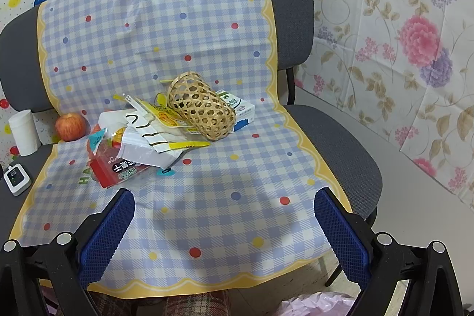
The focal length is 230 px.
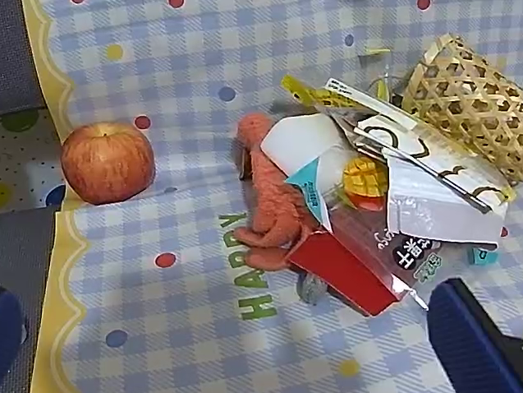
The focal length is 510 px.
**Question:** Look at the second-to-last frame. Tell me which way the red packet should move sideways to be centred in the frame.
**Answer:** right

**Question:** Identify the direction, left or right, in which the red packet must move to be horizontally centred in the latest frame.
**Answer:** left

